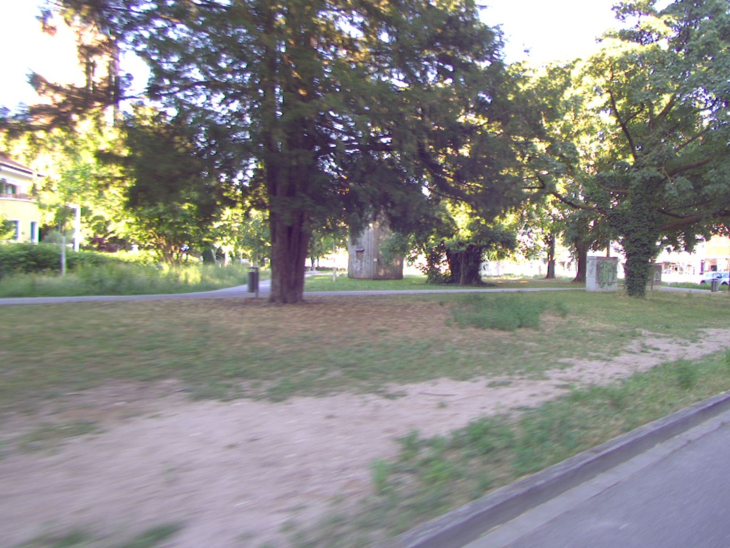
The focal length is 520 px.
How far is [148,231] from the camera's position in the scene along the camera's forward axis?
104 feet

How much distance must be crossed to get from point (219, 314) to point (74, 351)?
383 centimetres

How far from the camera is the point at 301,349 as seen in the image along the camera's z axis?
24.6ft

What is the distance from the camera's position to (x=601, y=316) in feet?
41.9

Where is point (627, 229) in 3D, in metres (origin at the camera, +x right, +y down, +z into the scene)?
(9.74, -1.59, 18.95)

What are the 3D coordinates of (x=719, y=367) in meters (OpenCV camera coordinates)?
(4.90, 1.24, 7.01)

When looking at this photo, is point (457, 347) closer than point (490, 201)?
Yes

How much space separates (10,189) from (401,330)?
152 ft

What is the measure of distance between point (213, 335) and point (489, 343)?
4424mm

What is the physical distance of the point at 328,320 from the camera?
997 cm

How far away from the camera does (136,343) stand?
7375 mm

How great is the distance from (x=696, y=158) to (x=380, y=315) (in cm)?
1546

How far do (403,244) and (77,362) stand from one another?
2469cm

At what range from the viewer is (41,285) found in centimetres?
1624

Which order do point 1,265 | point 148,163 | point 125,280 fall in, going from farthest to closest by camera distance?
point 1,265, point 125,280, point 148,163

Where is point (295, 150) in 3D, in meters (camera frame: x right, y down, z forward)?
(-1.30, -2.23, 9.91)

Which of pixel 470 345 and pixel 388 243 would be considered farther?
pixel 388 243

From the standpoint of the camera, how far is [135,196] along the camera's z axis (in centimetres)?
1140

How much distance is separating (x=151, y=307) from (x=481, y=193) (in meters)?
7.92

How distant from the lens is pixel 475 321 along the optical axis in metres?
10.3

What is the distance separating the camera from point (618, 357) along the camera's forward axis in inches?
304

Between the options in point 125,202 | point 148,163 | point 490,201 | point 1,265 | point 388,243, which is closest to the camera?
point 148,163

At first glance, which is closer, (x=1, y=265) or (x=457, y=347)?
(x=457, y=347)
